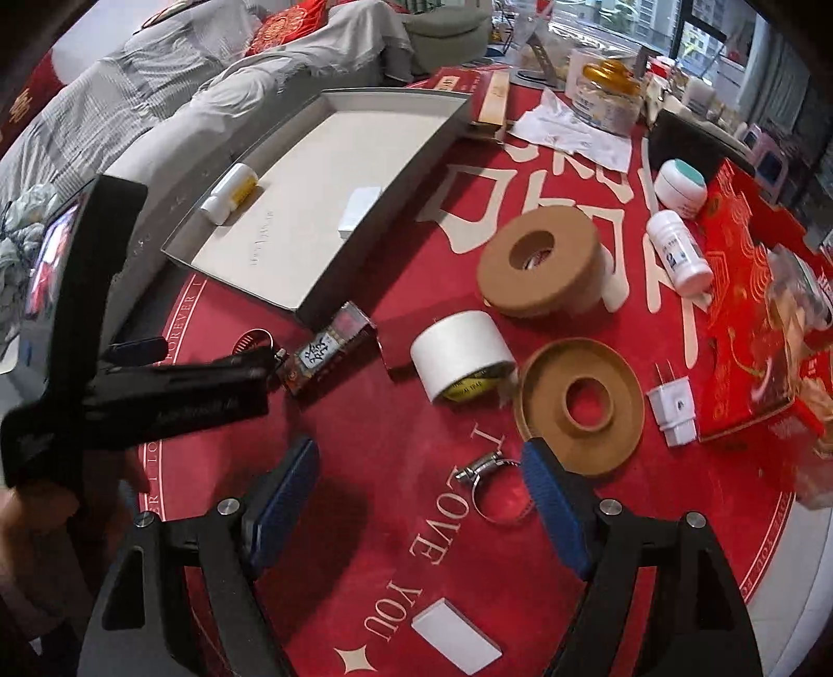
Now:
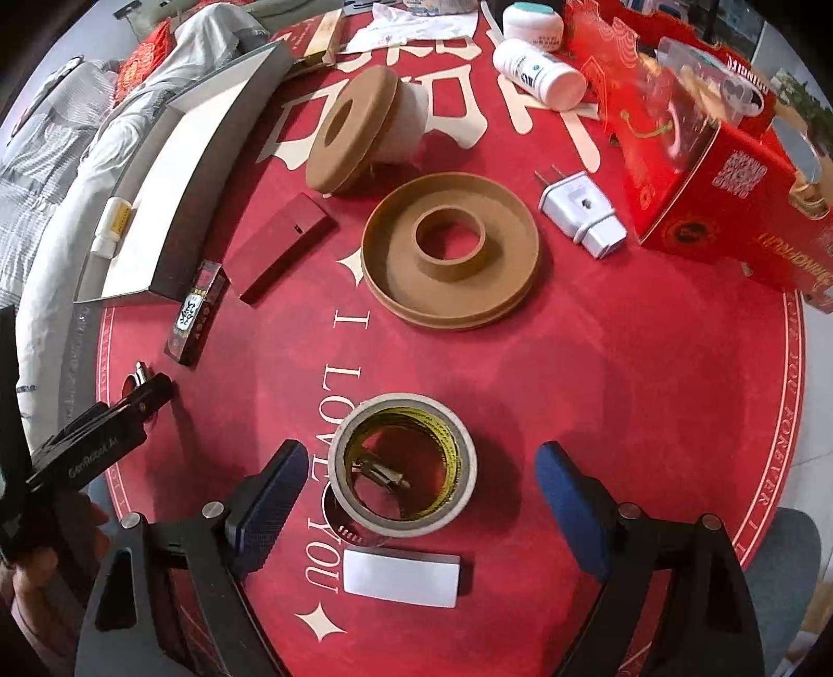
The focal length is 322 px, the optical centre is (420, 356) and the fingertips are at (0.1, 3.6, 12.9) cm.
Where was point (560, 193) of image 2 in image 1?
[668, 391]
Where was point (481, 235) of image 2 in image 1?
[609, 412]
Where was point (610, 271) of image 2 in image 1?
[673, 459]
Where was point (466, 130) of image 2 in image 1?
[613, 290]
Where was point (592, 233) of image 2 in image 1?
[675, 431]
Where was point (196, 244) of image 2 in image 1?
[344, 284]
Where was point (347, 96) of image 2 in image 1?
[544, 222]
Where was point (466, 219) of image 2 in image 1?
[601, 392]
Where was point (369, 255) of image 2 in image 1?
[525, 392]
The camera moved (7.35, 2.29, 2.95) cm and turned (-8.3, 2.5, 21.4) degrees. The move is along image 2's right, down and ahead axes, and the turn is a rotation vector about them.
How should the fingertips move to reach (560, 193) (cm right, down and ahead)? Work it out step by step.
In image 1: (668, 391)
Lens distortion: too large to triangulate
Estimated depth ≈ 13.2 cm
Right of the camera ≈ 6.9 cm
Down from the camera ≈ -8.0 cm
From the fingertips = (right, down, depth) − fingertips = (6.9, -8.0, 13.2) − (0.1, 3.6, 12.9) = (6.8, -11.6, 0.3) cm
If I closed now, would that point be between the fingertips? no
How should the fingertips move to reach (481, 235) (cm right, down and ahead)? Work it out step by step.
In image 1: (609, 412)
Lens distortion: too large to triangulate
Estimated depth ≈ 13.3 cm
Right of the camera ≈ 2.7 cm
Down from the camera ≈ -5.4 cm
From the fingertips = (right, down, depth) − fingertips = (2.7, -5.4, 13.3) − (0.1, 3.6, 12.9) = (2.6, -9.0, 0.4) cm
If I closed now, would that point be between the fingertips? no
